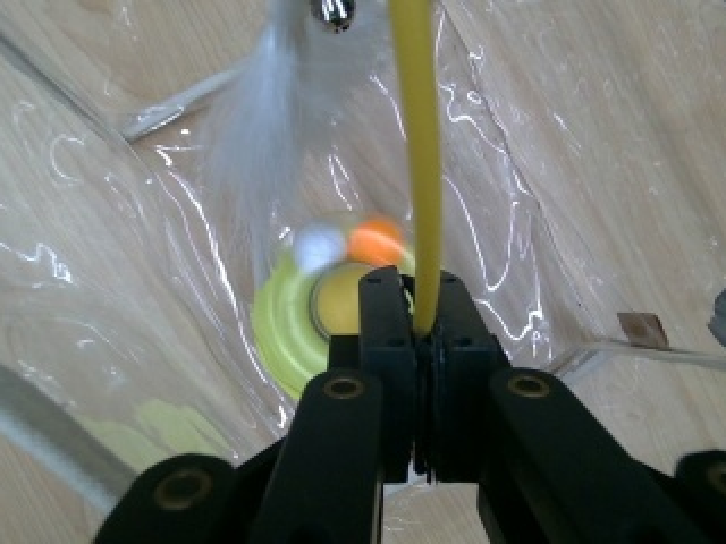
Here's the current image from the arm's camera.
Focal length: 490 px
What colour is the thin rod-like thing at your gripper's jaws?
Yellow

the depth at the spot at (268, 125)? (in centimetres)
27.6 cm

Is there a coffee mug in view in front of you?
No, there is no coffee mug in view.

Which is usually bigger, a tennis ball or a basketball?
A basketball is usually bigger than a tennis ball.

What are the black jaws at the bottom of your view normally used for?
Gripping and holding objects

